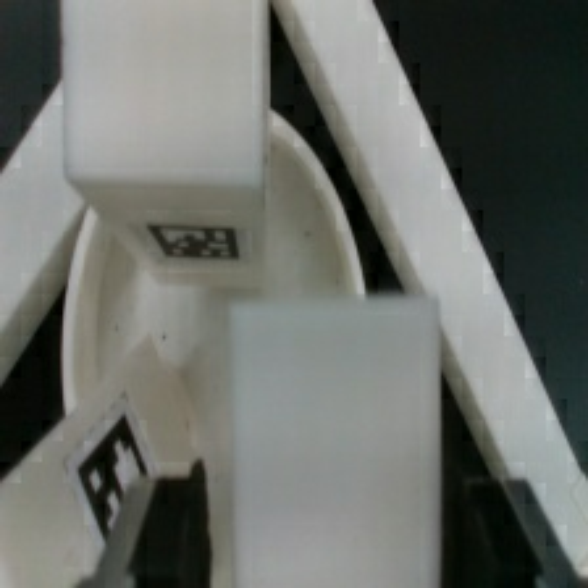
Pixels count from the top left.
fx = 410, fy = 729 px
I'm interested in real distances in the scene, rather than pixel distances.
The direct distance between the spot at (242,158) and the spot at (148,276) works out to 9 centimetres.
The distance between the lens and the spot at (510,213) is 17 centimetres.
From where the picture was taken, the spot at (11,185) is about 13 centimetres away.
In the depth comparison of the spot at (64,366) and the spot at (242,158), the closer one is the spot at (242,158).
